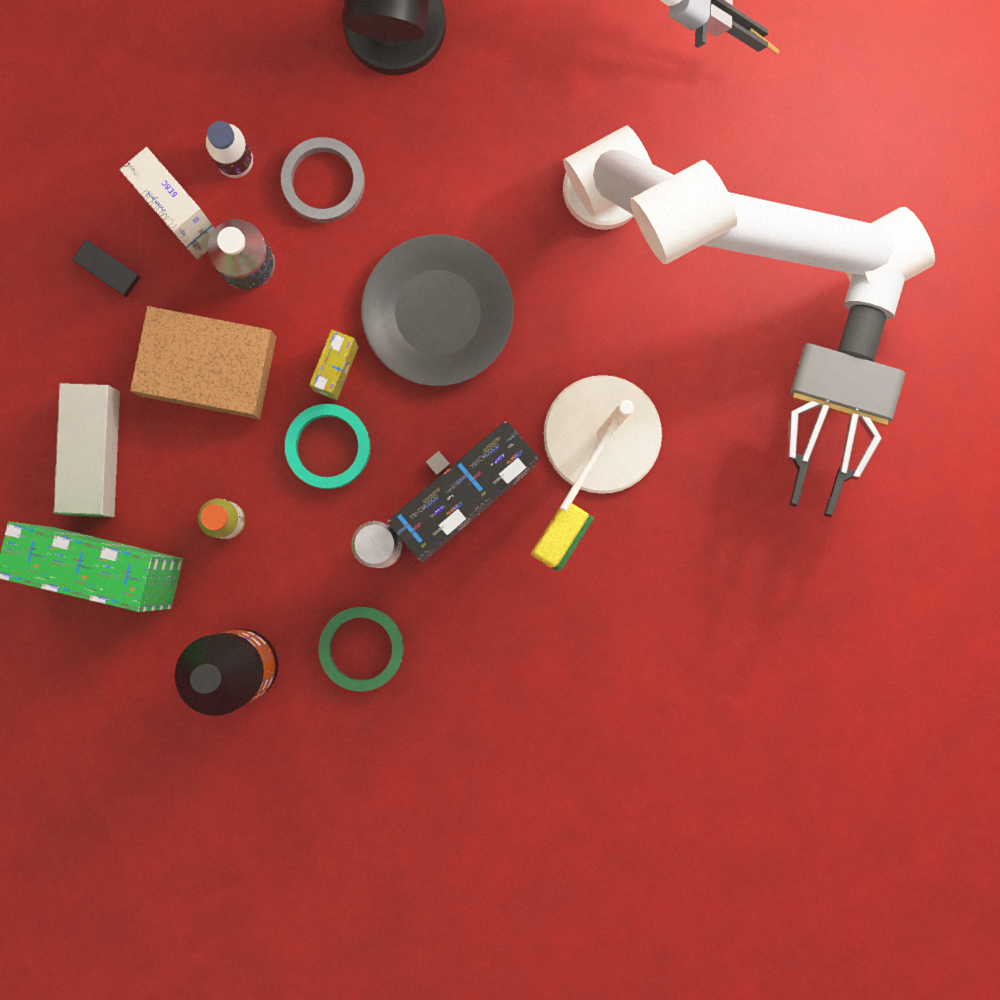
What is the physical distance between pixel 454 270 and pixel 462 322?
0.065 meters

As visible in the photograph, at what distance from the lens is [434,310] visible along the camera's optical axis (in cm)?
222.7

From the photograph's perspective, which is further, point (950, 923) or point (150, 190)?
point (950, 923)

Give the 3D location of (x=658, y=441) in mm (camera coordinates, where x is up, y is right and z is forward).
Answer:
(71, 193, 2214)

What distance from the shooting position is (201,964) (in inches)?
86.30

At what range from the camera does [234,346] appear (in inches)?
85.11

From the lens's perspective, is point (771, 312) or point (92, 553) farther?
point (771, 312)

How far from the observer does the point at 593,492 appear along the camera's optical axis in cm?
221.7

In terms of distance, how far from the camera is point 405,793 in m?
2.205

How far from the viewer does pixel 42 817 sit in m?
2.197

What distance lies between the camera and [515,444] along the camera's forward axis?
2024 millimetres

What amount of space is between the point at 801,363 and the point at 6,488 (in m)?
0.966

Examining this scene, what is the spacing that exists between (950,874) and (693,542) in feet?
1.672

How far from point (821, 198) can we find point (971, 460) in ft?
1.220

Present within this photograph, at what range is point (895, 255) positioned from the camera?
2.055 meters

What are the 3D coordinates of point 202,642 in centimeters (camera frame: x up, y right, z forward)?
(-15.4, -32.2, 196.7)
